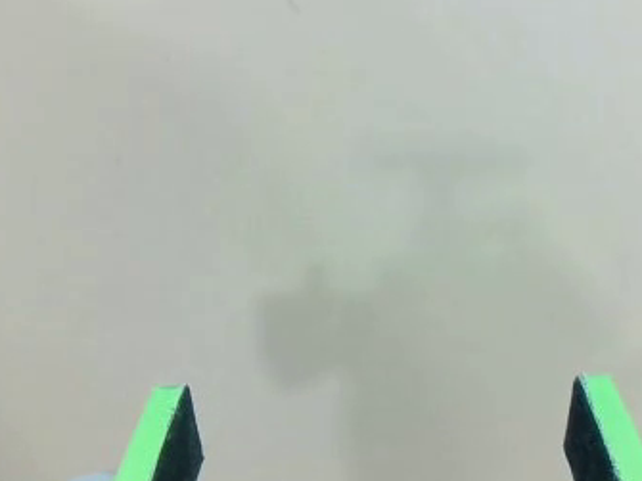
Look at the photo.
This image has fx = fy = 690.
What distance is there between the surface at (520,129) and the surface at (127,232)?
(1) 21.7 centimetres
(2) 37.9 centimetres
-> (1) 21.7 centimetres
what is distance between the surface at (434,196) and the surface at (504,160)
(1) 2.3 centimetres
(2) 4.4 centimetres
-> (2) 4.4 centimetres
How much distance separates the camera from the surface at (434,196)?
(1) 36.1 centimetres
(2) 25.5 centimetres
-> (1) 36.1 centimetres
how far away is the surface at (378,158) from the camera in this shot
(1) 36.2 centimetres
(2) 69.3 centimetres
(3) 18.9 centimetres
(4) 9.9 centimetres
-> (1) 36.2 centimetres
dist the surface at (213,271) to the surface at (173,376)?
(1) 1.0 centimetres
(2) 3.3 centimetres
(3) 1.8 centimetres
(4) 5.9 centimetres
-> (4) 5.9 centimetres
